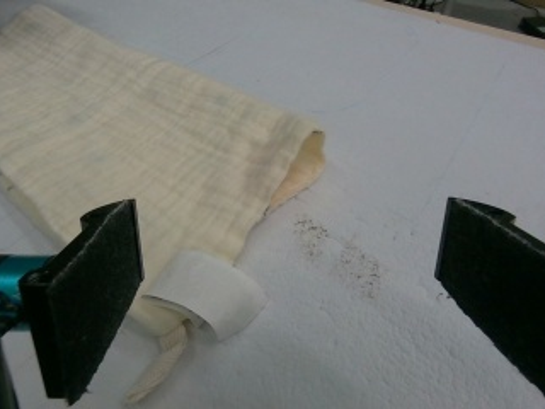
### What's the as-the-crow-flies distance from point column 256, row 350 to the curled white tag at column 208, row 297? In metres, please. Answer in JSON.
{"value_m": 0.028}

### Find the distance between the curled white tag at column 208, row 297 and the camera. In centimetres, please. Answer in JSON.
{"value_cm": 14.9}

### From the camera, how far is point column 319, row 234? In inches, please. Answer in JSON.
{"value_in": 7.4}

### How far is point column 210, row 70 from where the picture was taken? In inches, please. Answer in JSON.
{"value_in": 11.5}

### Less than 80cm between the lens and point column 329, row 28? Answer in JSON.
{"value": true}

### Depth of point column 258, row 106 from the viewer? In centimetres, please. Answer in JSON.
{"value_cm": 23.6}

